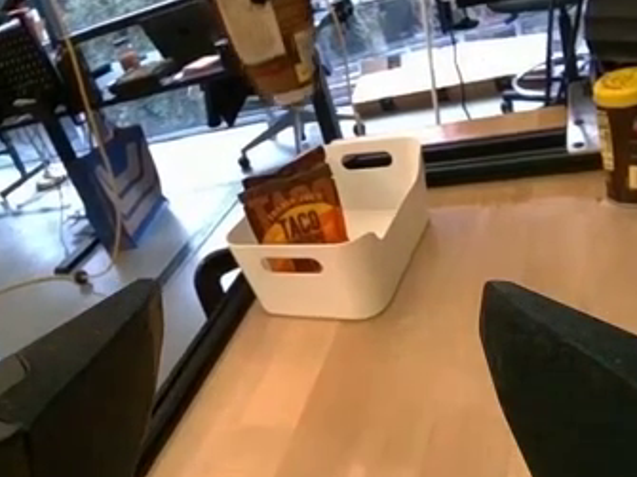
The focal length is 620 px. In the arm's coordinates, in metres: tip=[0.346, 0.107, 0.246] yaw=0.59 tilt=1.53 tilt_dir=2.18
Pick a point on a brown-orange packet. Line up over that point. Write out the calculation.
Brown-orange packet: at (263, 27)
Going straight down, the gripper lands: below the image
Offset right in the image ~ -0.001 m
Offset up in the image ~ 0.387 m
Image right, in the arm's axes = (cos(yaw), sin(yaw)) = (cos(0.59), sin(0.59)) = (0.831, 0.556)
Image up, in the arm's axes = (-sin(yaw), cos(yaw)) = (-0.556, 0.831)
Move = offset right * image right + offset up * image up = -0.001 * (0.831, 0.556) + 0.387 * (-0.556, 0.831) = (-0.216, 0.321) m
Goal = tip + move = (0.346, 0.107) + (-0.216, 0.321) = (0.130, 0.428) m
Distance to move = sqrt((-0.216)**2 + 0.321**2) = 0.387 m
Lined up before the move (within 0.02 m)? 0.387 >= 0.02, so no
